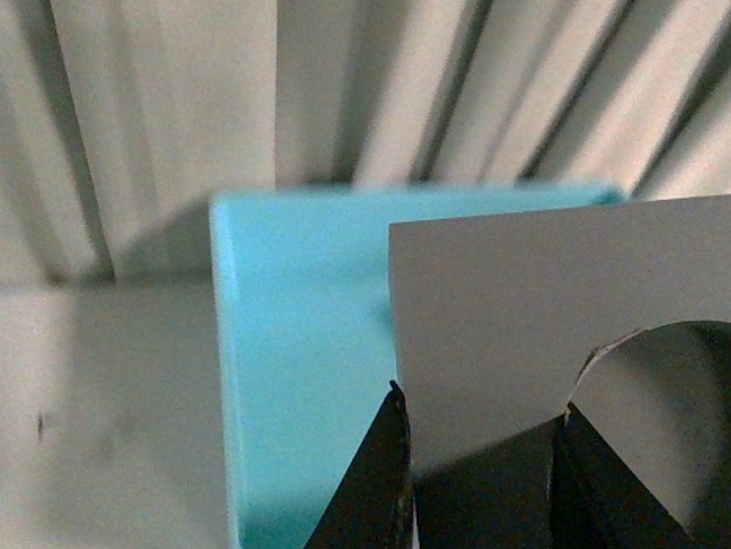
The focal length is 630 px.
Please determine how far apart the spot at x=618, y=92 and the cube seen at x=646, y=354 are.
about 0.363m
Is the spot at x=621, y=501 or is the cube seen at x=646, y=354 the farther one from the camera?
the cube seen at x=646, y=354
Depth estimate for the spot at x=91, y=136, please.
about 0.360m
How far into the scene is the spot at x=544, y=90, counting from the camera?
about 0.406m
